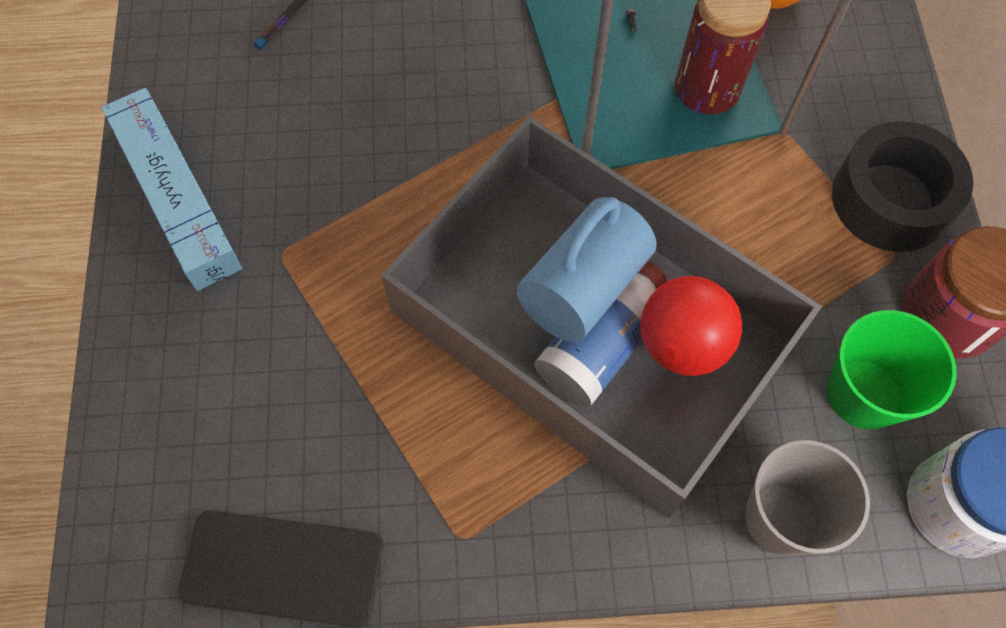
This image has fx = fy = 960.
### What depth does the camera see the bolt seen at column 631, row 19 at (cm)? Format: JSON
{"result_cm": 97.4}

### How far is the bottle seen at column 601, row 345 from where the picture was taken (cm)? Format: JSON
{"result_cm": 78.2}

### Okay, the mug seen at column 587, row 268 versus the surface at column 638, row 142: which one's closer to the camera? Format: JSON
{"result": "mug seen at column 587, row 268"}

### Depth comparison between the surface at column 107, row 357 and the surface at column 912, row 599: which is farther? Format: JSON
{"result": "surface at column 912, row 599"}

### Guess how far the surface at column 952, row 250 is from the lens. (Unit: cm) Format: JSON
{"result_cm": 78.0}

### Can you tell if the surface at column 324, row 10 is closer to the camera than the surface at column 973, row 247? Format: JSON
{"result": false}

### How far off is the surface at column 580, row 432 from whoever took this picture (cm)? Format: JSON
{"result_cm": 76.1}

